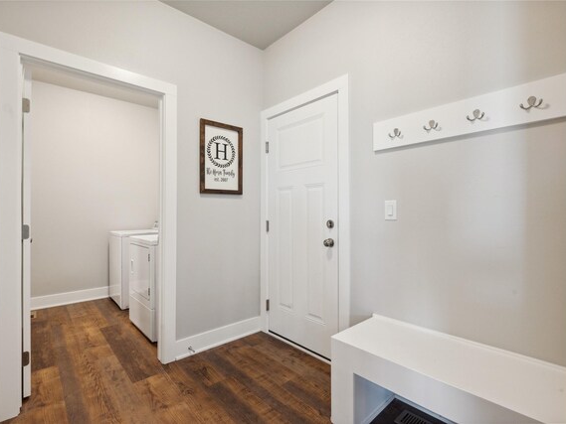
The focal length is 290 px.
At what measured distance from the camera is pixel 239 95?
8.33 feet

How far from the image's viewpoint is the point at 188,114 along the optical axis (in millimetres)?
2220

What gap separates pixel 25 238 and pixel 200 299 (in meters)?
1.20

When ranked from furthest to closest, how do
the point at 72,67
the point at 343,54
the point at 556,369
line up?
the point at 343,54, the point at 72,67, the point at 556,369

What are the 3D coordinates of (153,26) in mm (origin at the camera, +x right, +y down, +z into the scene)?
(-933, -1337, 2035)

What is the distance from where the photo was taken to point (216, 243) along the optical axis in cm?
240

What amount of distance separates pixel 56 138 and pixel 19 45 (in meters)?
2.18

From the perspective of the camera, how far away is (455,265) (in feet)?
4.97

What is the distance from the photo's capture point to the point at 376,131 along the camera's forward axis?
1.82 meters

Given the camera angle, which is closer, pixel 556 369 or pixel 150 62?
pixel 556 369

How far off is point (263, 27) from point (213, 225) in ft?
5.57

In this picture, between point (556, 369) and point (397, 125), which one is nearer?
point (556, 369)

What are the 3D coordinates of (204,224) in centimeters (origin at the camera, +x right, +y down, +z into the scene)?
(-64, 11, 232)

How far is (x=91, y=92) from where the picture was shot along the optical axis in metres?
3.56

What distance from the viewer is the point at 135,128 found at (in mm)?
3925

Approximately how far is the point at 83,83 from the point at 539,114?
13.6 ft

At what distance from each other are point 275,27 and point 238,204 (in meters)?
1.50

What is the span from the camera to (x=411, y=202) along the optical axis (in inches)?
65.9

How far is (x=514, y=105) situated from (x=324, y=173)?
1107mm

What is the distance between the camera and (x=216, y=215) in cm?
239

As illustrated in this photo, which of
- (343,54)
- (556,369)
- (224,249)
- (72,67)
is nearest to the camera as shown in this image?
(556,369)

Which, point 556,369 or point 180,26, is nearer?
point 556,369

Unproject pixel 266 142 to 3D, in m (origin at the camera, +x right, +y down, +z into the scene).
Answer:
(-0.16, -0.64, 2.62)
